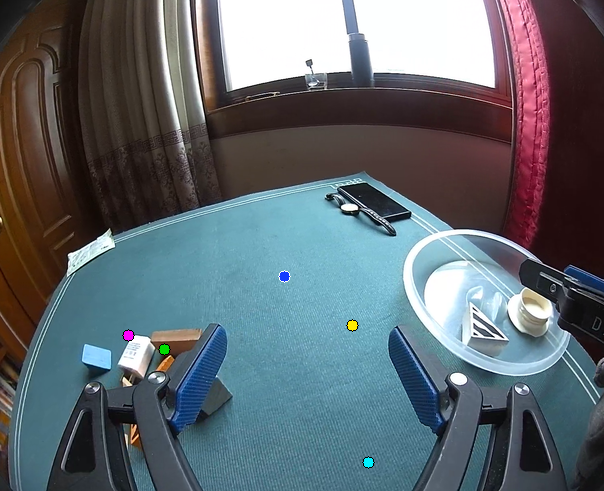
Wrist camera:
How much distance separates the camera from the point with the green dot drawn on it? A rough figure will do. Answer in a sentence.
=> The distance between the lens and the point with the green dot drawn on it is 208mm.
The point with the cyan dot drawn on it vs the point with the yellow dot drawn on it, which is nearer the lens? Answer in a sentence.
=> Depth-wise, of the point with the cyan dot drawn on it and the point with the yellow dot drawn on it, the nearer is the point with the cyan dot drawn on it.
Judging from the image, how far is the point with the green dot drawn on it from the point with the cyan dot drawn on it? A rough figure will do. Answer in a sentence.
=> The distance of the point with the green dot drawn on it from the point with the cyan dot drawn on it is about 214mm.
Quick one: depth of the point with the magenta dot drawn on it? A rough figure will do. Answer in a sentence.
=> Along the camera's viewing axis, the point with the magenta dot drawn on it is 238mm out.
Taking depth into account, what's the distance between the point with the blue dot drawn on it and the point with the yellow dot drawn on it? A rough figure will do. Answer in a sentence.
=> Taking depth into account, the point with the blue dot drawn on it and the point with the yellow dot drawn on it are 112mm apart.
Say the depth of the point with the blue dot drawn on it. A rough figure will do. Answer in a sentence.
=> The point with the blue dot drawn on it lies at roughly 310mm from the camera.
